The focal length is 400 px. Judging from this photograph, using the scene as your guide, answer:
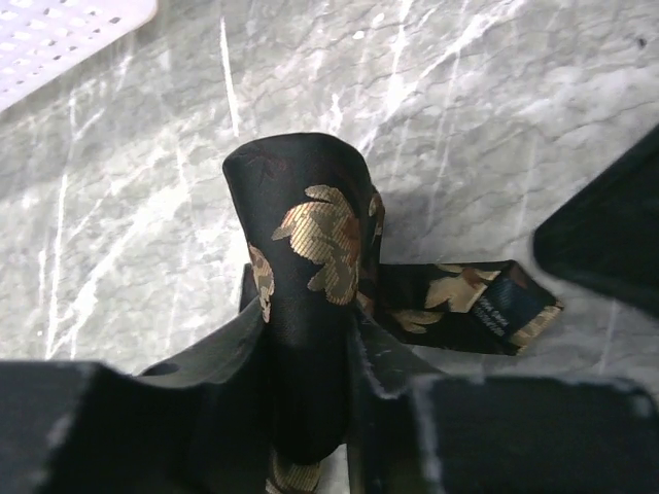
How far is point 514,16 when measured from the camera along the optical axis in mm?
159

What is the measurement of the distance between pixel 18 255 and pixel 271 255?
236 mm

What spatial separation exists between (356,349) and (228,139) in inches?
5.87

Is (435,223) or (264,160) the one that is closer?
(264,160)

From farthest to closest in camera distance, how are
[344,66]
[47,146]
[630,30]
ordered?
[47,146]
[344,66]
[630,30]

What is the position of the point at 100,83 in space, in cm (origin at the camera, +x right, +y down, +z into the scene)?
(-13.3, -9.7, 23.3)

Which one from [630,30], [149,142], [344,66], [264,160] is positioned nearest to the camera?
[264,160]

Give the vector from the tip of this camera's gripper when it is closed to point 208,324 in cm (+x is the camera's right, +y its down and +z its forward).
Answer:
(-5.5, 2.1, 5.7)

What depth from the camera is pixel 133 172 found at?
224 millimetres

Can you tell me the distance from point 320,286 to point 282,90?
125 millimetres

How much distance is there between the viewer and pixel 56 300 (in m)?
0.244

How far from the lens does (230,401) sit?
0.070 meters

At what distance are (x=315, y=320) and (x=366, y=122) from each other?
107mm

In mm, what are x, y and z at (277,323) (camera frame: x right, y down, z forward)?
(-13, 20, 107)

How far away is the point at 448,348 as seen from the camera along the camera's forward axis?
163 mm

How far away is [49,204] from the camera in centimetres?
24.6

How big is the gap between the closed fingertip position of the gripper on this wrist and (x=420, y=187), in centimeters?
6.6

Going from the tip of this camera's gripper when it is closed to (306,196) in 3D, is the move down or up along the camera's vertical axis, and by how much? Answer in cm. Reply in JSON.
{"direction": "up", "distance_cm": 3.2}

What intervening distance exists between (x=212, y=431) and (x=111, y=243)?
202 mm

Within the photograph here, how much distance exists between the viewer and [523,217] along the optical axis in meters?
0.157

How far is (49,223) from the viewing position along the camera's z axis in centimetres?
24.6

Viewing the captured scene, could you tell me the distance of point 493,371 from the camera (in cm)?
16.0

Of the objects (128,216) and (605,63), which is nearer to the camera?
(605,63)

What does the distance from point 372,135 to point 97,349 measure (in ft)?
0.643

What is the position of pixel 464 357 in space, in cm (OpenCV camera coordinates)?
(5.6, 4.4, 16.4)

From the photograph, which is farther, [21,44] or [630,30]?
[21,44]

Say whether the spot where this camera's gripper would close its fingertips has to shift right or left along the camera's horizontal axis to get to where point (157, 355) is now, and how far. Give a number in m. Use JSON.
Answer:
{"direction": "left", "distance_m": 0.087}
